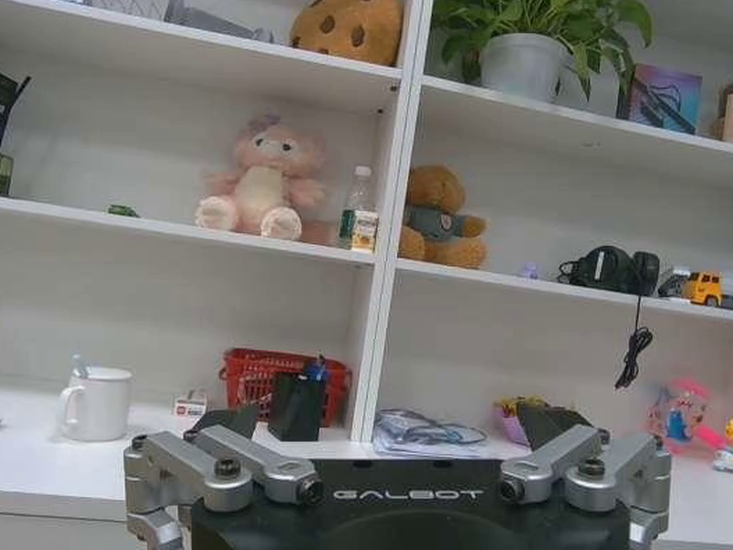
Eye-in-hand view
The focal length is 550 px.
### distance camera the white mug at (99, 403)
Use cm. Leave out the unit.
78.5

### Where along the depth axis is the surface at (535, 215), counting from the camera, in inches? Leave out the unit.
51.8

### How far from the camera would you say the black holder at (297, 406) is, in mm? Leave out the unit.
938

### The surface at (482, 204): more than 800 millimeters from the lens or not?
Yes.

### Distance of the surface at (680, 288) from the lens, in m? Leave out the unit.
1.184

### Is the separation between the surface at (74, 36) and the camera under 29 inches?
No.

